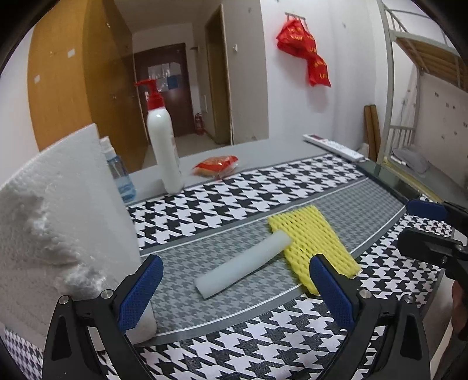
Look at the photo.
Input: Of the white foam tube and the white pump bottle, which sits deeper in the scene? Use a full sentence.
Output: Out of the white foam tube and the white pump bottle, the one further from the camera is the white pump bottle.
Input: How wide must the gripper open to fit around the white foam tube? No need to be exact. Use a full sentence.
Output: The white foam tube is roughly 0.02 m across.
